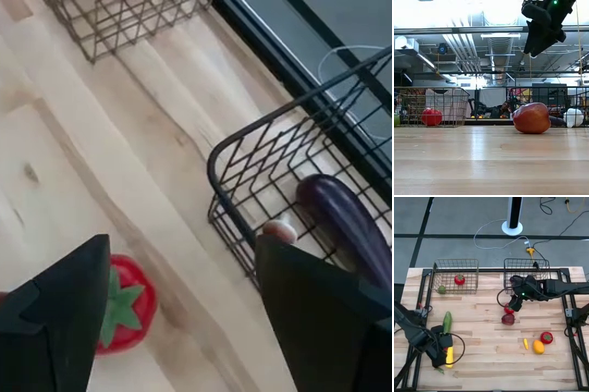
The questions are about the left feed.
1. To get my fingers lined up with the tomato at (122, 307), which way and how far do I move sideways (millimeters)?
35 left
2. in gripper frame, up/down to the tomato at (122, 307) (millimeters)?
96 down
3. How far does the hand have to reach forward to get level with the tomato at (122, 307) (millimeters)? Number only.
96
